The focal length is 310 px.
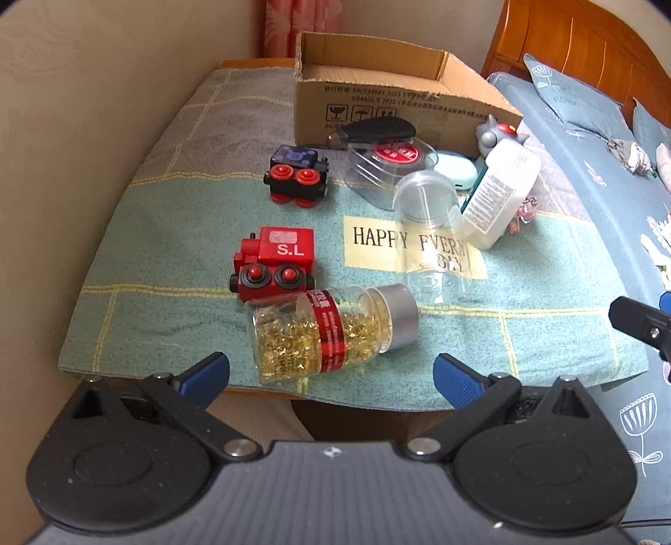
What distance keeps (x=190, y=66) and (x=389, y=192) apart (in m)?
0.373

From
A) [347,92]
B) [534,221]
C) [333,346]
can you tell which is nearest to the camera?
[333,346]

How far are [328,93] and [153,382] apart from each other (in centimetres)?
26.9

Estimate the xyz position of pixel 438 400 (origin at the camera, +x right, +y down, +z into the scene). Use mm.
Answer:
(69, 77, 183)

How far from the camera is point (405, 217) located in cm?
24.0

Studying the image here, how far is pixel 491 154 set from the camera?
0.664 ft

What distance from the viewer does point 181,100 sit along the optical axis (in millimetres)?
354

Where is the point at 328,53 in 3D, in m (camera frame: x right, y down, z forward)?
(-0.004, -0.367, 0.407)

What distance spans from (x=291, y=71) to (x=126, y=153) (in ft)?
0.978

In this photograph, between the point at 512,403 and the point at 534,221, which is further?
the point at 534,221

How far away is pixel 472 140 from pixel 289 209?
0.731 feet

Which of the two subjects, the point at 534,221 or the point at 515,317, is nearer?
the point at 515,317

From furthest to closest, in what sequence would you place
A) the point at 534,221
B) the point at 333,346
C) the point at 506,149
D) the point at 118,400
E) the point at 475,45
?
the point at 475,45 → the point at 534,221 → the point at 506,149 → the point at 333,346 → the point at 118,400

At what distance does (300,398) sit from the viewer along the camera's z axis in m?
0.179

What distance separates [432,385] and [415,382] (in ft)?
0.039

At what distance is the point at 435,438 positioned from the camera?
2.45 inches

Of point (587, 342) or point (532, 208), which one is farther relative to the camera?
point (532, 208)

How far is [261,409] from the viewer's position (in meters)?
0.181

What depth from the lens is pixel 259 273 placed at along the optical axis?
0.187 meters

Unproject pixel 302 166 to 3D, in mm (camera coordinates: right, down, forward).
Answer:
(-24, -95, 249)

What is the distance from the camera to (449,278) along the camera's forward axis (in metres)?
0.225

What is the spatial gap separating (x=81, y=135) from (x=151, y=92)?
13.5 cm

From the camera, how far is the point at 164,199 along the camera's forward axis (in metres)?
0.253
